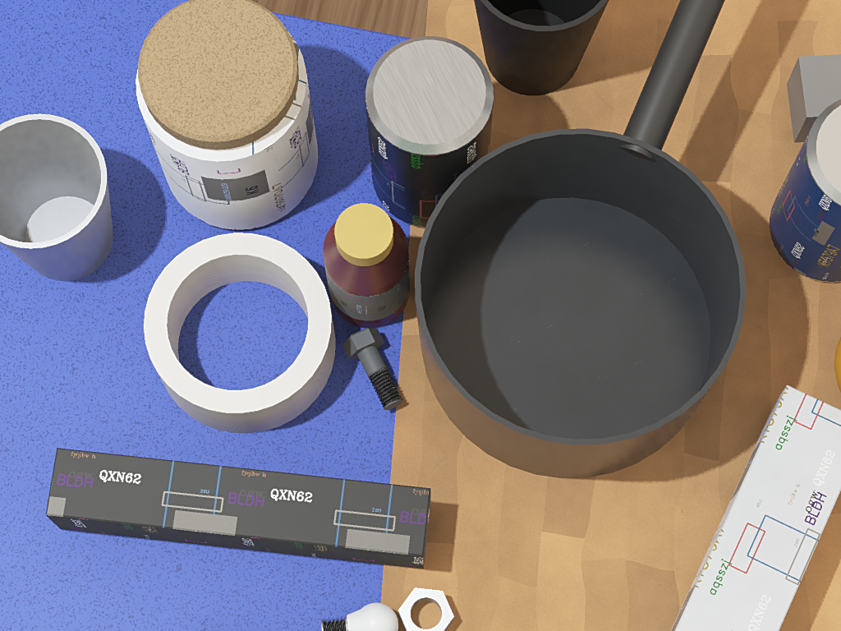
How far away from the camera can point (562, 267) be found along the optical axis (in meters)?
1.089

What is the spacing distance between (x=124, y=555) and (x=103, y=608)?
0.030m

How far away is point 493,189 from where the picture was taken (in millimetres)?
1056

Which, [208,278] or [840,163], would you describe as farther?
[208,278]

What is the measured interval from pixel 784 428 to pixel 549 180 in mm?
188

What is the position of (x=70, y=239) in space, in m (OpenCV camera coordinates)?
(-0.182, -0.040, 1.007)

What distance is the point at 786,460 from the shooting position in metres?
1.022

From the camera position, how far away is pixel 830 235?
101.8 cm

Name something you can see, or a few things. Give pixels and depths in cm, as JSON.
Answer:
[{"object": "nut", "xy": [426, 596], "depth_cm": 102.8}, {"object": "can", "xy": [425, 122], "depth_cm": 98.8}]

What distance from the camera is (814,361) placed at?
3.535ft

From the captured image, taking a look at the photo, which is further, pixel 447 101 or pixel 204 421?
pixel 204 421

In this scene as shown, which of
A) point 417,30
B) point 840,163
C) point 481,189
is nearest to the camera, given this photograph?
point 840,163

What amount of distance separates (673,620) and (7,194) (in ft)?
1.413

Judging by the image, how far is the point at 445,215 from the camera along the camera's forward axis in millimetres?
1023

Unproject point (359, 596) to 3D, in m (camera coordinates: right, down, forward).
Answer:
(-0.033, 0.151, 1.043)

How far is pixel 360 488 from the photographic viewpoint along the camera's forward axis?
101.4cm

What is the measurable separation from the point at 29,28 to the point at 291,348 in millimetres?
251

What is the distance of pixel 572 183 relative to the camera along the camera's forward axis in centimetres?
108.1
